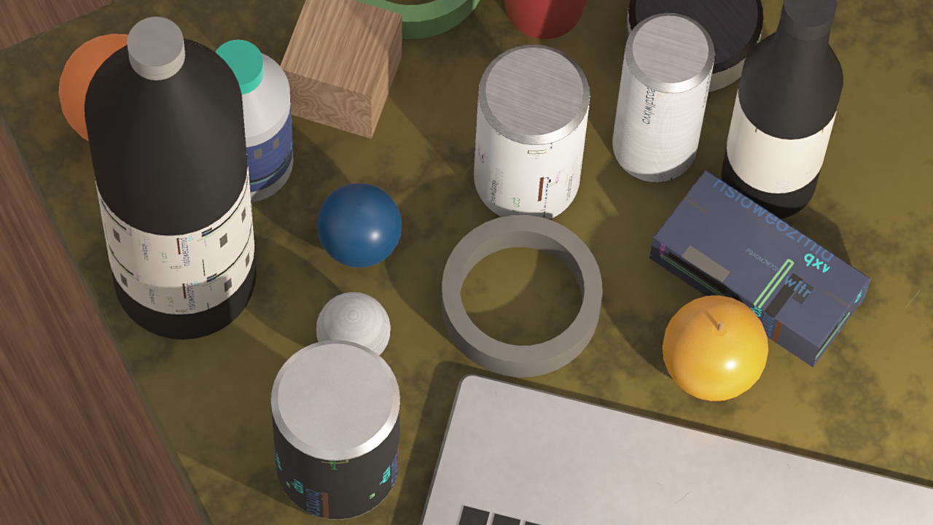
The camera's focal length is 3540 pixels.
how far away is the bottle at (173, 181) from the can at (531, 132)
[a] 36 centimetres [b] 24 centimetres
[b]
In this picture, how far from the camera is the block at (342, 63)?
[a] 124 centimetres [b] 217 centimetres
[b]
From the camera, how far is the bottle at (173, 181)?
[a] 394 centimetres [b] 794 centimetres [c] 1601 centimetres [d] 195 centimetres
[d]
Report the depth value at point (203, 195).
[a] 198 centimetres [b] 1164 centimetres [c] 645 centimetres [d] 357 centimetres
[a]
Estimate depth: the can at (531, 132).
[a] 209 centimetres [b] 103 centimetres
[a]
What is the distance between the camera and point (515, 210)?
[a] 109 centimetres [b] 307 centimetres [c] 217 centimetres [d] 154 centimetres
[c]
